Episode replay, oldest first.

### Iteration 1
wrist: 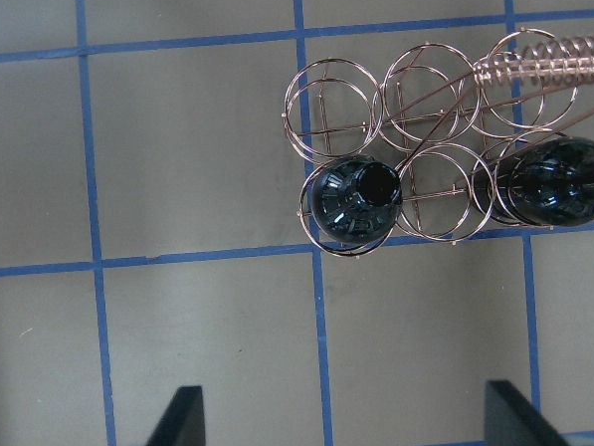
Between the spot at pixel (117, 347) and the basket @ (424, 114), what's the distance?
roughly 0.432 m
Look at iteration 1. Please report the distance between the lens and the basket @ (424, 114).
roughly 0.511 m

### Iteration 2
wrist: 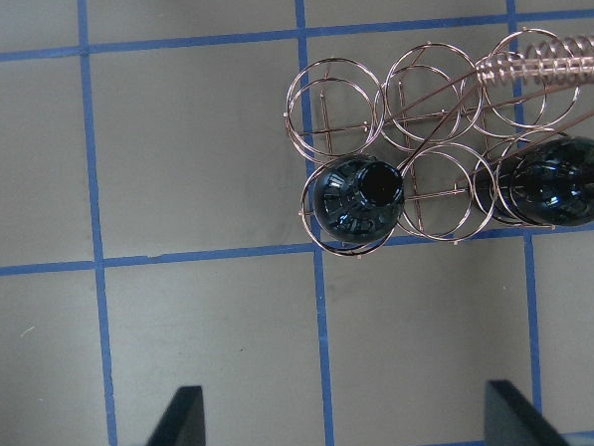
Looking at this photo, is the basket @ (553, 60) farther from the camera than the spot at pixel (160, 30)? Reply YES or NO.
NO
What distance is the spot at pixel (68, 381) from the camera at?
roughly 0.526 m
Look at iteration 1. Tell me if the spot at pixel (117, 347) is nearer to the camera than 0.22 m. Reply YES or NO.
NO
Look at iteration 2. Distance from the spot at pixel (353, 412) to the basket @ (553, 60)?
roughly 0.438 m

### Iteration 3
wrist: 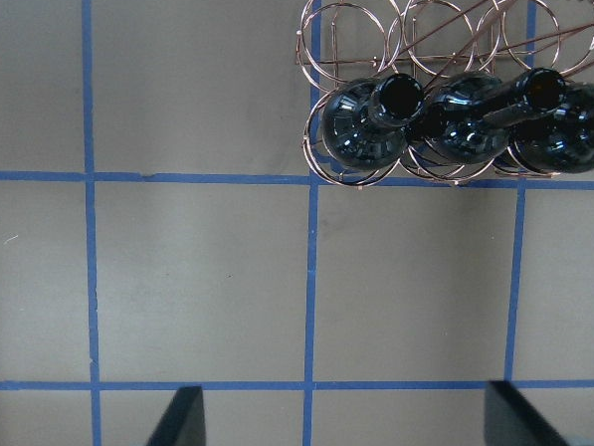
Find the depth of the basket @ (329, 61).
roughly 0.496 m
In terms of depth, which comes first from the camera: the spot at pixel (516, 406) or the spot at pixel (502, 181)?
the spot at pixel (516, 406)
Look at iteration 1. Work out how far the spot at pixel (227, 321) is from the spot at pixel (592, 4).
roughly 0.546 m
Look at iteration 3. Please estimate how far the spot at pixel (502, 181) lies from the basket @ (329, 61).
roughly 0.237 m
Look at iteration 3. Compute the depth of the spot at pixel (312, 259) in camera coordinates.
roughly 0.523 m
